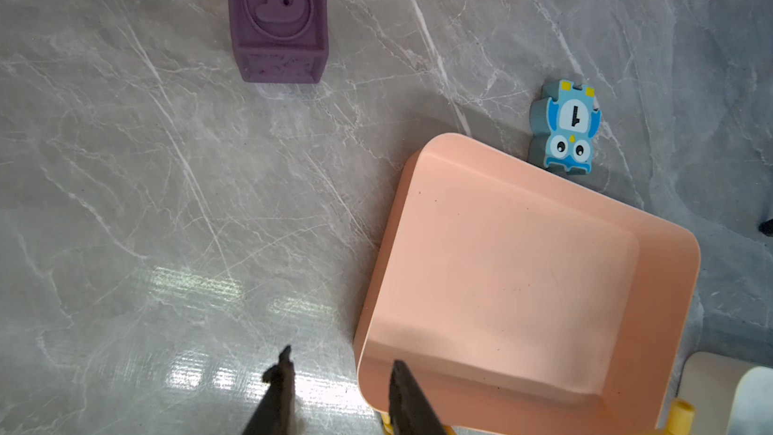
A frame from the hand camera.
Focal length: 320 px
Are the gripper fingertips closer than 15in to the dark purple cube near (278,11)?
Yes
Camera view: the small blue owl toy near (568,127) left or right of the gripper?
Right
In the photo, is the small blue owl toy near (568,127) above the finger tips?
Yes
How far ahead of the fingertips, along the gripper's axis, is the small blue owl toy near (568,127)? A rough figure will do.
About 20cm
